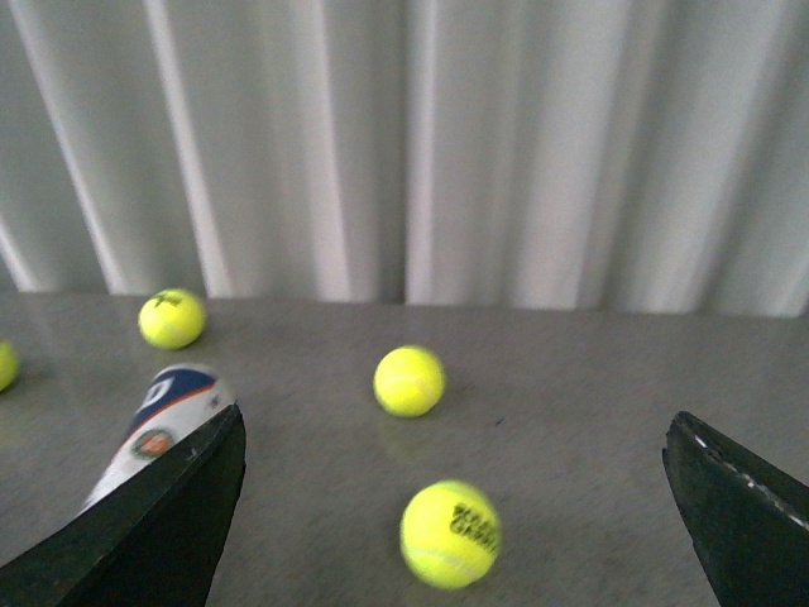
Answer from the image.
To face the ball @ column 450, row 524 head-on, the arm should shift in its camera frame down.
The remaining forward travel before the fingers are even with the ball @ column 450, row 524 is 13.6 cm.
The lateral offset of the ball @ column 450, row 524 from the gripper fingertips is 2.1 cm right.
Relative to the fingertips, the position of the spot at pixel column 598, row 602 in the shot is lower.
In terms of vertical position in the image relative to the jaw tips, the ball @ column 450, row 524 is further down.
